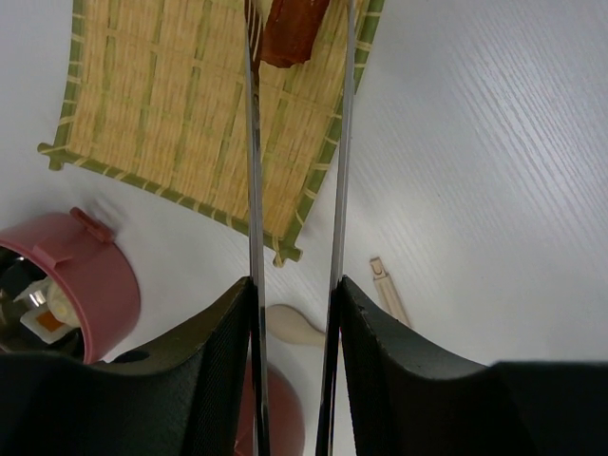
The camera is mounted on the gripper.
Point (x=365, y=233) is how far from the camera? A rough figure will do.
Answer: 0.28 m
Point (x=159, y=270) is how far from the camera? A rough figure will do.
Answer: 0.34 m
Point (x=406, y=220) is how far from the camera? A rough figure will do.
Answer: 0.27 m
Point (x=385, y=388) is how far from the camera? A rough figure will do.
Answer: 0.07 m
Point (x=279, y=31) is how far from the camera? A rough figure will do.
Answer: 0.22 m
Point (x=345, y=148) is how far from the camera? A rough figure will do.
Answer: 0.25 m
